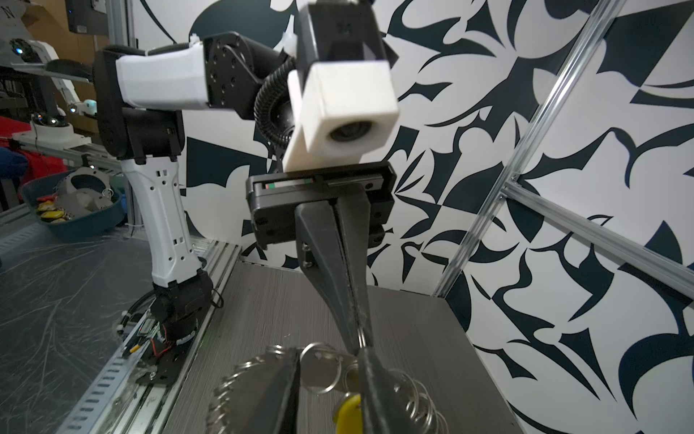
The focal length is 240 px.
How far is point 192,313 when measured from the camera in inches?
18.46

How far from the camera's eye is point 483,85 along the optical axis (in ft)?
2.053

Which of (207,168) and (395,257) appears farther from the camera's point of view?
(395,257)

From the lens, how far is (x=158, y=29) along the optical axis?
0.539 metres

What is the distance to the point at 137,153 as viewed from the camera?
345mm

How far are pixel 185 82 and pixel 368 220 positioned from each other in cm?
27.5

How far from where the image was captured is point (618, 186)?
1.609 feet

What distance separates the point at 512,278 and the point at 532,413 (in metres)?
0.287

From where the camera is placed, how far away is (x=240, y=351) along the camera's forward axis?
0.504 metres

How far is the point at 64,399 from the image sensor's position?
36.5 cm

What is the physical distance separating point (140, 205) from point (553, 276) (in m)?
0.856

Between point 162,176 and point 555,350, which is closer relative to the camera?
point 162,176

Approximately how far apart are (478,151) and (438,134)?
13.6 cm

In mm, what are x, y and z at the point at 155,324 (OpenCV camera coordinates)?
(-334, 187, 461)

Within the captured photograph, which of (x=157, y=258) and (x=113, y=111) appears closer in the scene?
(x=113, y=111)

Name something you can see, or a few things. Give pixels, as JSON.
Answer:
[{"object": "keys", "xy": [349, 411]}]

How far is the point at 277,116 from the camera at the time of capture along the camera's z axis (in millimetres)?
174

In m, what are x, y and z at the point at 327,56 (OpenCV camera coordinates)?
(-0.001, -0.053, 0.084)
